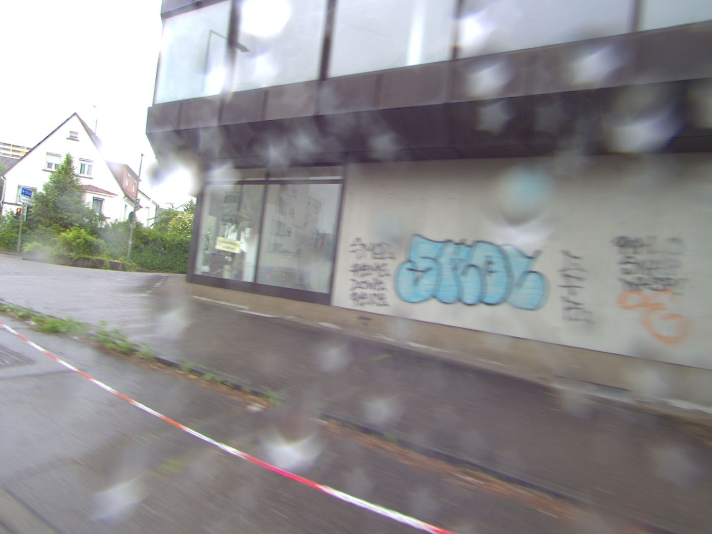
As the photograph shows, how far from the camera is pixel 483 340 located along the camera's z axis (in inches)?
302

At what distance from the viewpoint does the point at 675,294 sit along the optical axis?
6.40 meters

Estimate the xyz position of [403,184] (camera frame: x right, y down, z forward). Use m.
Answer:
(0.93, -1.56, 8.64)

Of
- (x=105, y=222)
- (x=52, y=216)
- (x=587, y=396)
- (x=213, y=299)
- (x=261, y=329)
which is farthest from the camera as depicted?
(x=105, y=222)

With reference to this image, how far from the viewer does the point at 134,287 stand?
12.2 metres

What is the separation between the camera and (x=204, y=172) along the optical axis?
11413mm

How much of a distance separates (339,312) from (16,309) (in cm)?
568

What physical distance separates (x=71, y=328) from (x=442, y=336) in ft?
19.9

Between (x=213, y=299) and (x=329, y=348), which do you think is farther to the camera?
(x=213, y=299)

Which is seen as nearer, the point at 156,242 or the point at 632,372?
the point at 632,372

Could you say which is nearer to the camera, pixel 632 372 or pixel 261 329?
pixel 632 372

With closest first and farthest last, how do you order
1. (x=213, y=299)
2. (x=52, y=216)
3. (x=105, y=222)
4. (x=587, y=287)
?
(x=587, y=287)
(x=213, y=299)
(x=52, y=216)
(x=105, y=222)

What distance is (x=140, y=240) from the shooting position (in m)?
33.8

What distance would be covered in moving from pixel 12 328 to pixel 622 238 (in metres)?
9.22

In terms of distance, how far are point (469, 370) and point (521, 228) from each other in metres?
2.50

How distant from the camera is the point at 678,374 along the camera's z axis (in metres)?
6.31

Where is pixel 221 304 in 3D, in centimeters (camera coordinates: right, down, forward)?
(-332, 90, 1075)

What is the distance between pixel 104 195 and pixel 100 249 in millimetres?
16657

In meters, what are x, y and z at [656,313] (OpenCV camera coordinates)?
(4.40, 0.66, 6.49)

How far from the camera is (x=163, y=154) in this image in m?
10.8

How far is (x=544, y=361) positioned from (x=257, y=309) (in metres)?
6.17

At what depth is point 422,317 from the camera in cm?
821

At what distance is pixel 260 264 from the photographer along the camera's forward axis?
10330 mm
